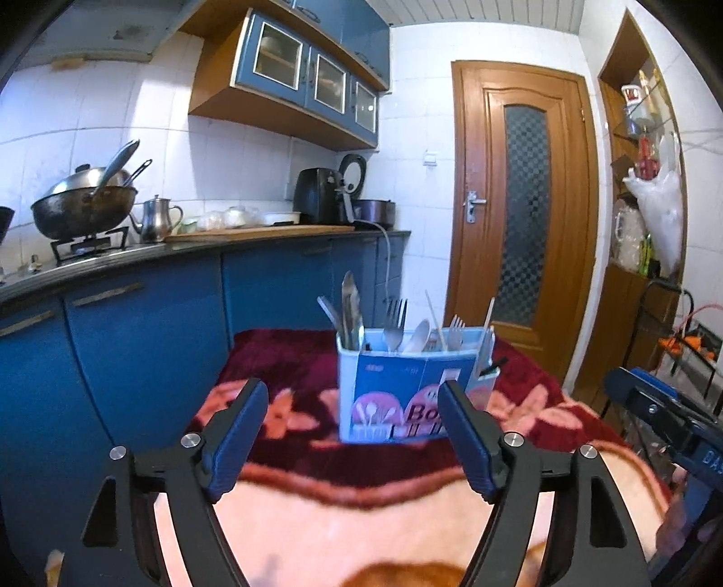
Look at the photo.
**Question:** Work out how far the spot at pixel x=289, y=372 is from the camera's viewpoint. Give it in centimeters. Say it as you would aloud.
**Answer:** forty-three centimetres

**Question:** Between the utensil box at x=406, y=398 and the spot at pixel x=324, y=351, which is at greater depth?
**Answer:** the spot at pixel x=324, y=351

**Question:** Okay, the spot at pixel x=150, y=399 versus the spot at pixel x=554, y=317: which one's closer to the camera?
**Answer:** the spot at pixel x=150, y=399

